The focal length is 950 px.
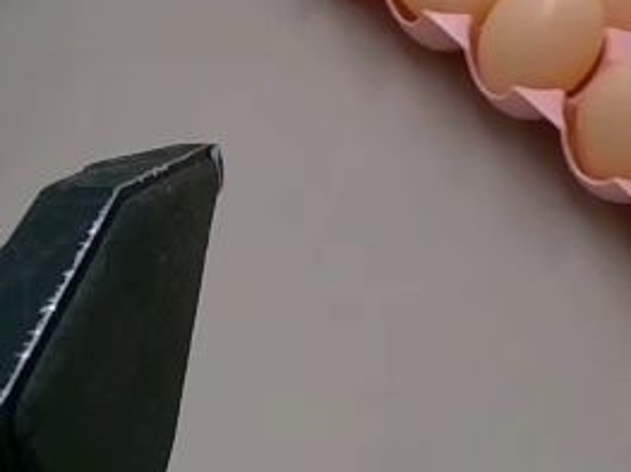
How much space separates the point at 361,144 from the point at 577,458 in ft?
0.412

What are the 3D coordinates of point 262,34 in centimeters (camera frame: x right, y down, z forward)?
(-1.9, -7.5, 35.0)

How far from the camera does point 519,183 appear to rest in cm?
31.1

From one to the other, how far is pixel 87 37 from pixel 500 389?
0.194 meters

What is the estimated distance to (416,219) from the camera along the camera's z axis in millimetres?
298

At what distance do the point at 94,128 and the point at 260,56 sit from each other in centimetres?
6.4

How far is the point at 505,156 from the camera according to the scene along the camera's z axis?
12.51 inches

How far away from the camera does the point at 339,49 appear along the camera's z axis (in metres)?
0.348

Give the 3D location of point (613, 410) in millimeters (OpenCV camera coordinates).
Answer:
(82, 48, 257)

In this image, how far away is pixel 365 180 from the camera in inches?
12.13

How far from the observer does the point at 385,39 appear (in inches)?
13.88

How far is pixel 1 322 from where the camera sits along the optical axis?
0.220 ft

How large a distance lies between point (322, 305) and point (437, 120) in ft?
0.289

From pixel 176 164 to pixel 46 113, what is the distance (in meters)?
0.245

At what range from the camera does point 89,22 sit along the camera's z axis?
350mm

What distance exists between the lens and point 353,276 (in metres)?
0.284

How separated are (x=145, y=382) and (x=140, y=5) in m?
0.297

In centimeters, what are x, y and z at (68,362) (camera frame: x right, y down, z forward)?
(-1.6, 0.8, 6.7)
